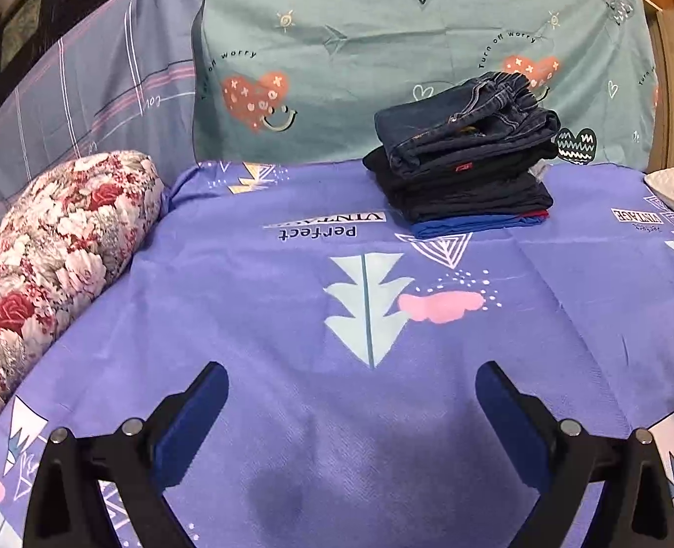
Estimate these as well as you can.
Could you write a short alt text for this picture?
A gripper faces a stack of folded clothes on a purple patterned bedsheet.

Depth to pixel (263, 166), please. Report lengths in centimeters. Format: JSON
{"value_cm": 60.2}

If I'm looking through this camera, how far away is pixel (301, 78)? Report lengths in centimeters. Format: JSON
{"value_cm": 50.8}

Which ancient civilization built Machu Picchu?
The Inca

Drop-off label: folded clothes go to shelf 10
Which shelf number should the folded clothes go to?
Shelf 10

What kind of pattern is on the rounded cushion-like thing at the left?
It has a floral pattern with red and pale flowers.

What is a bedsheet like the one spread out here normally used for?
Covering a mattress

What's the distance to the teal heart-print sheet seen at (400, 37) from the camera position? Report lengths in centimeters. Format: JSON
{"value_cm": 45.1}

